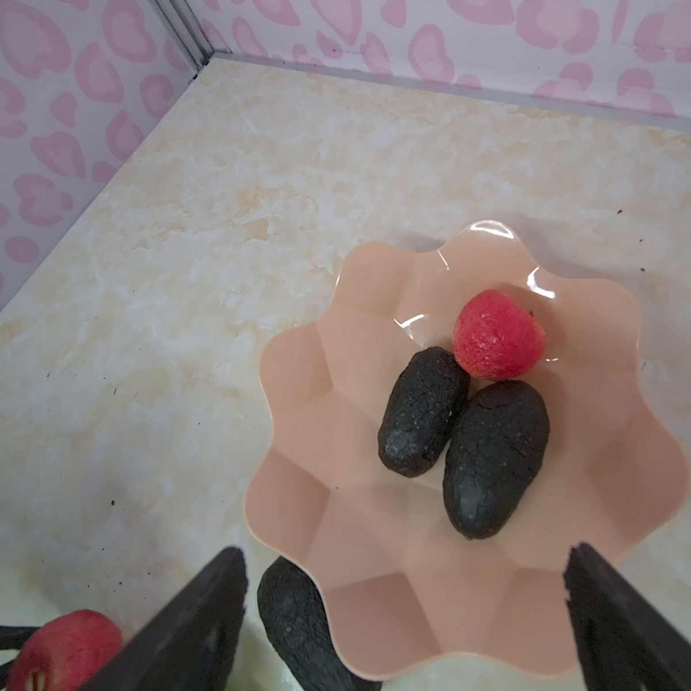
From the fruit bowl at [426, 593], the jaws are off to the left as seen in the photo.
The fruit bowl at [426, 593] is offset from the avocado at [503, 428], in the camera's directions, by 0.04 metres to the left, 0.09 metres down and 0.00 metres forward.
